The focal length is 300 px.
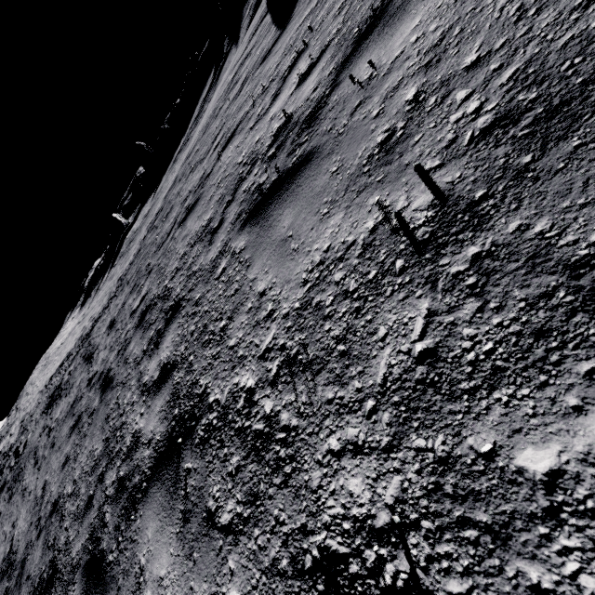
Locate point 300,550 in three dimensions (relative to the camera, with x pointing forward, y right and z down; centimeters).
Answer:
(123, 1, 104)

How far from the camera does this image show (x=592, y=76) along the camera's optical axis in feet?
3.37

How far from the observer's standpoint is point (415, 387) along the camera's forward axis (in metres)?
1.11

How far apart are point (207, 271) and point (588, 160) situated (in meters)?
3.47

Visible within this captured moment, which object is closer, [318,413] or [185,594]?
[318,413]

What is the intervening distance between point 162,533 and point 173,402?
109 cm

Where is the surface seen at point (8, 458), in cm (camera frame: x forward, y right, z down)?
(1655, -1606, 897)

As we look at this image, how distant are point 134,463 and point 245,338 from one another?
7.27 feet

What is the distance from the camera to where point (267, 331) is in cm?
208

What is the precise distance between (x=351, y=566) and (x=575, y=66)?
197 cm

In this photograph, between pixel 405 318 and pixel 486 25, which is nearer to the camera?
pixel 405 318

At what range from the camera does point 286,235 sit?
2.40 metres

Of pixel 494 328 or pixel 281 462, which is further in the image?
pixel 281 462

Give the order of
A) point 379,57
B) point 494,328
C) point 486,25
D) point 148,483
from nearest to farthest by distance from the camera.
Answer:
1. point 494,328
2. point 486,25
3. point 379,57
4. point 148,483

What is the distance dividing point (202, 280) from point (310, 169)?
79.9 inches

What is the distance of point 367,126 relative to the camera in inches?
81.0

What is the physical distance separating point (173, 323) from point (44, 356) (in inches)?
1623

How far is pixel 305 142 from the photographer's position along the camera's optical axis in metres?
2.83

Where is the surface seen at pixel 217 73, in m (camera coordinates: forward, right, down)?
(22.83, -6.17, -17.16)

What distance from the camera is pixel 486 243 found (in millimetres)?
1101

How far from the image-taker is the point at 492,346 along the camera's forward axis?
3.15ft

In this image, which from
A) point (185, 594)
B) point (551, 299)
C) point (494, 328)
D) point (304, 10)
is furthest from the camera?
point (304, 10)

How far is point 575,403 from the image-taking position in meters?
0.76
